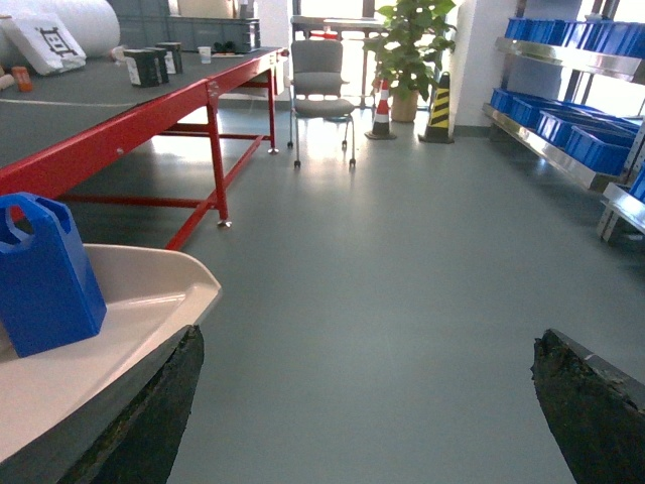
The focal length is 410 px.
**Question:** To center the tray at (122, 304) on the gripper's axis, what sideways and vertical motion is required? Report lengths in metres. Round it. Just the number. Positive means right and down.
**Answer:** [-0.16, 0.11]

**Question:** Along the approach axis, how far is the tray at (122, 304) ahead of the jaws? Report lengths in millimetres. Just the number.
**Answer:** 154

